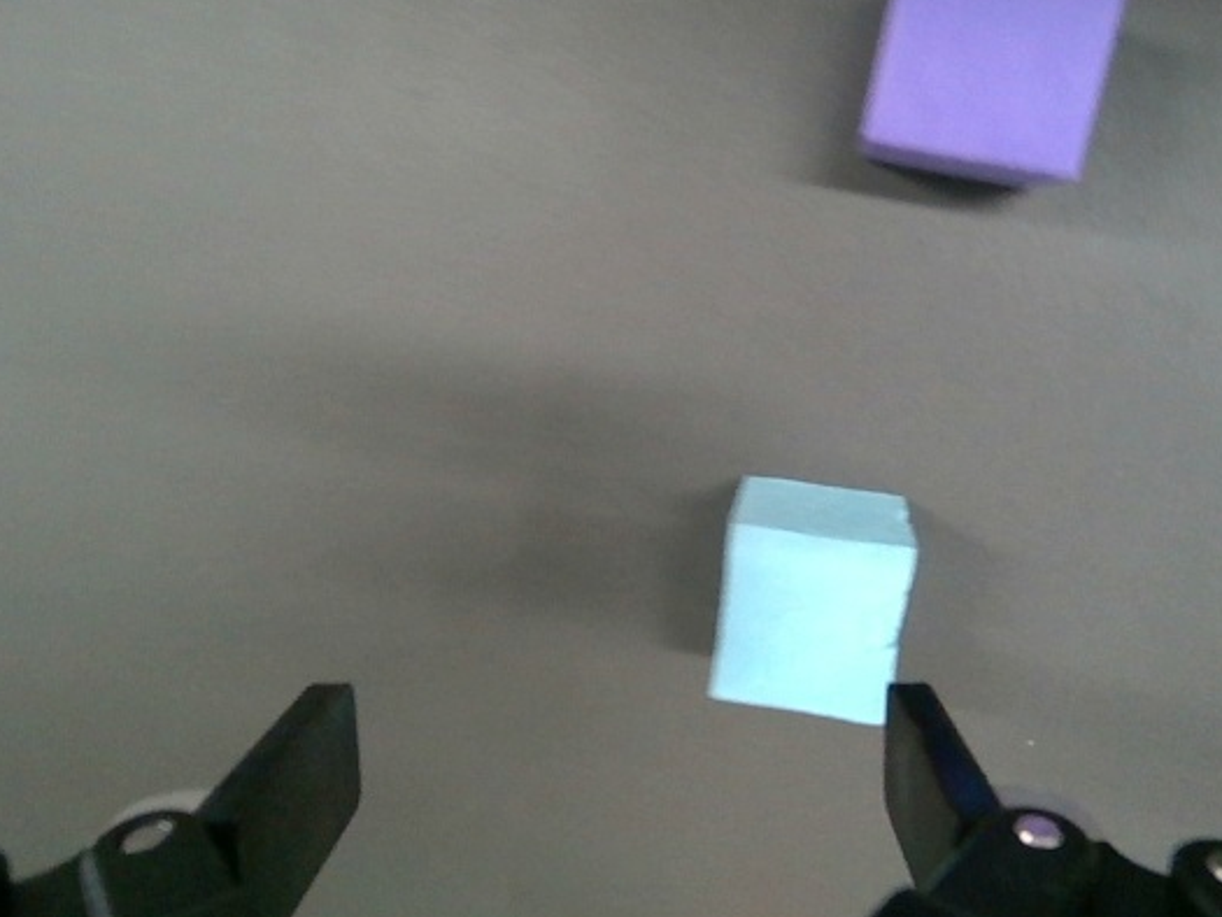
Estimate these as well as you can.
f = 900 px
**Sliding a ruler held flat across the picture from its top edge downward, which of the blue block at (818, 599) or the purple block at (995, 50) does the ruler reach first?**
the purple block

**Laying a cloth over one half of the frame, right or left, which half leaves the blue block at (818, 599) uncovered?**
left

**Suppose the blue block at (818, 599) gets nudged to the right in the picture; would it end up more centred?**
no

